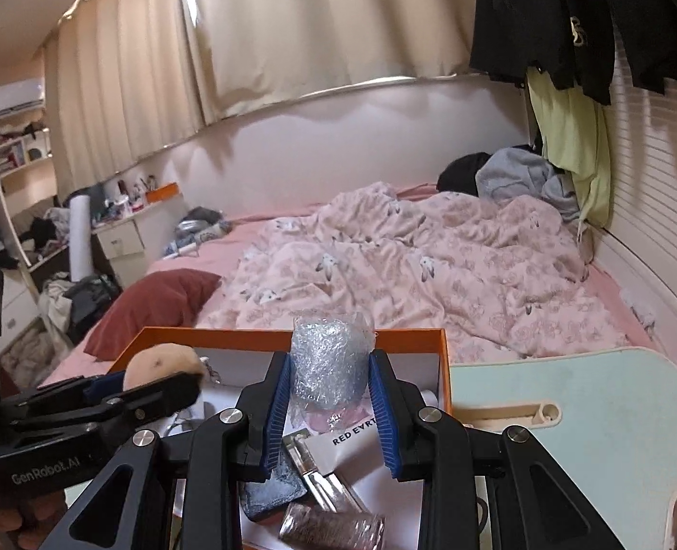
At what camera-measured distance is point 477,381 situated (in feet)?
0.637

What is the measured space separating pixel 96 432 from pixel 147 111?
1764 mm

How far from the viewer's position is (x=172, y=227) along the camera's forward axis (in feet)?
4.717

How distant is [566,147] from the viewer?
2.101ft

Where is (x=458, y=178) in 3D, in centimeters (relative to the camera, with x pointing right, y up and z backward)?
(50.7, 40.7, -112.7)

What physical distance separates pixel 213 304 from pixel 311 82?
1.020 m

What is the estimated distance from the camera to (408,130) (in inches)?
46.90

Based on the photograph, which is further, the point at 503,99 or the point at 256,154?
the point at 256,154

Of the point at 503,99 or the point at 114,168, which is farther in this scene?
the point at 114,168

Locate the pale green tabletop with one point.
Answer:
(585, 417)

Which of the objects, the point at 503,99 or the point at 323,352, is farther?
the point at 503,99

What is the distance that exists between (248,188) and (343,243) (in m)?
0.913

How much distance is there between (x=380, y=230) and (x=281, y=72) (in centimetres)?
89.2

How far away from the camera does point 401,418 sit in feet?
0.257

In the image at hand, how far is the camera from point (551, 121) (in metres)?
0.669

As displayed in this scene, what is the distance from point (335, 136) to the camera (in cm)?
126.4

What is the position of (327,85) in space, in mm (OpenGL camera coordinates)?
(-40, 831, -1110)

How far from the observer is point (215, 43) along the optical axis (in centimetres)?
103.7
